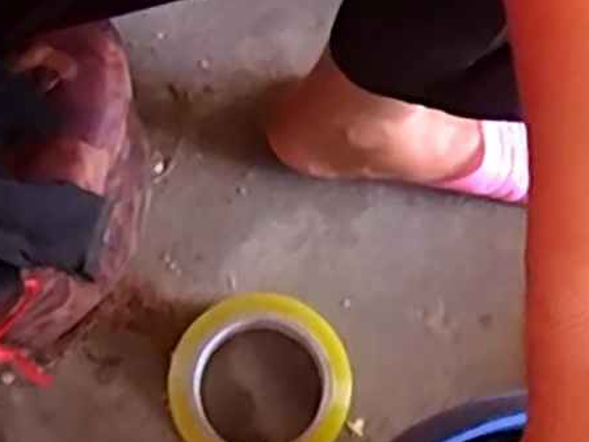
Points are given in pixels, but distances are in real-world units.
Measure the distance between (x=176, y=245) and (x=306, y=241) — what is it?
8.8 cm

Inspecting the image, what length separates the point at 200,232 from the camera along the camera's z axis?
2.149 feet

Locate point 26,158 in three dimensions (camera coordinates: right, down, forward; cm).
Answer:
(-13.3, -3.1, 47.8)

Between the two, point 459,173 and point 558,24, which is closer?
point 558,24

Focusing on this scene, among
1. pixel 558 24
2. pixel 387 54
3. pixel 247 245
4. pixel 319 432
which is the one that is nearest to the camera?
pixel 558 24

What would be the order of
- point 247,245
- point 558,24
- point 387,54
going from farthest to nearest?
point 247,245 > point 387,54 > point 558,24

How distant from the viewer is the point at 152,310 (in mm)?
632

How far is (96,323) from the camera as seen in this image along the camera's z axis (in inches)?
24.72

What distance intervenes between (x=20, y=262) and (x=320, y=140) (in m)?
0.21

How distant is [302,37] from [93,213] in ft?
0.88

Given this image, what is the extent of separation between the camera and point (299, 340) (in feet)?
2.08

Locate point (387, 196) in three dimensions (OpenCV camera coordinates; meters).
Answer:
(0.064, -0.017, 0.665)

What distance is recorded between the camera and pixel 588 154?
222 millimetres

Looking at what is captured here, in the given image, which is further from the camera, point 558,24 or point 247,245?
point 247,245

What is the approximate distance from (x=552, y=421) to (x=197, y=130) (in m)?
0.48

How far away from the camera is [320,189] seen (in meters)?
0.66

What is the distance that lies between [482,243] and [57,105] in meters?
0.31

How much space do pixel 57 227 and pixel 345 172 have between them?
0.707 feet

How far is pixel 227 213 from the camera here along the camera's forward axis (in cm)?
65.9

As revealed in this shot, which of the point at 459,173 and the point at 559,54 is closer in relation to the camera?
the point at 559,54

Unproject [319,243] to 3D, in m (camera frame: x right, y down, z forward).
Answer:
(0.017, 0.015, 0.659)

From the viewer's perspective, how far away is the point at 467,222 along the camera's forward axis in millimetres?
658

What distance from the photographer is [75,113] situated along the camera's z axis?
1.596ft
